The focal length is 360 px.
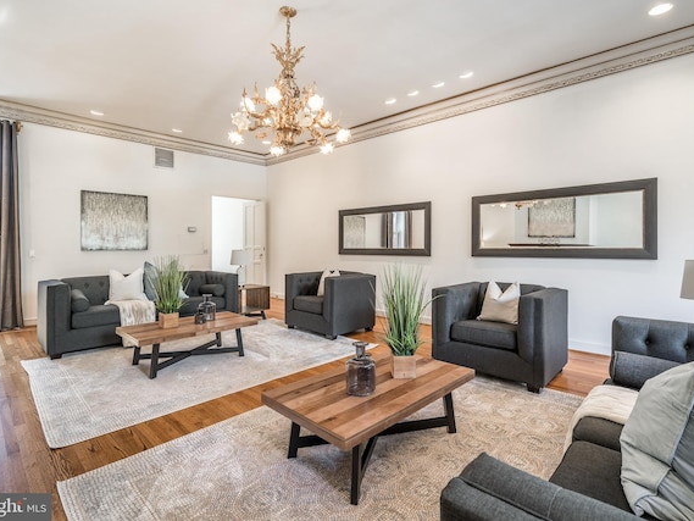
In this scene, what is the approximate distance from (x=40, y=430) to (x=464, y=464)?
2630 mm

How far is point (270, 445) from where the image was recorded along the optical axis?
7.02 feet

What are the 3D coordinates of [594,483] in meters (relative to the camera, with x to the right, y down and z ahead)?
(0.77, 0.70, 1.10)

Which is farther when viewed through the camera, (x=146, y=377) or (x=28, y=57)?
(x=28, y=57)

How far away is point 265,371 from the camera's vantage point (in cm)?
341

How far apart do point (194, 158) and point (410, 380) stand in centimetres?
642

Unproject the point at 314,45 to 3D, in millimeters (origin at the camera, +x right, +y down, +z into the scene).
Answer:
(-317, -2100, 3540)

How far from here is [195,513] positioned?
1608 millimetres

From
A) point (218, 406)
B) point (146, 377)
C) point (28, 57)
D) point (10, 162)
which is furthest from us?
point (10, 162)

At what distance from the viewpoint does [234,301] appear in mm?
5435

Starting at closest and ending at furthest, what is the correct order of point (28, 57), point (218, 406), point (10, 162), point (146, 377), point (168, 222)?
point (218, 406), point (146, 377), point (28, 57), point (10, 162), point (168, 222)

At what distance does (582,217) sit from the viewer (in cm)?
384

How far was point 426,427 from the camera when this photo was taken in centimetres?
223

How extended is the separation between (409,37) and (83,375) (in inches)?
170

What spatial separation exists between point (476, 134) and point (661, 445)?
4375mm

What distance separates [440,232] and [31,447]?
15.0 feet

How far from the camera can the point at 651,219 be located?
3.41 meters

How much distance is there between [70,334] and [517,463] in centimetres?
434

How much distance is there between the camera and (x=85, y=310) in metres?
4.08

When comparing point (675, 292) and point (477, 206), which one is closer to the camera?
point (675, 292)

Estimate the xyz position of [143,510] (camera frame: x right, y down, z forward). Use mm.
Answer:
(-900, 1108, 1626)

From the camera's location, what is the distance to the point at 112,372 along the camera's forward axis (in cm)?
340
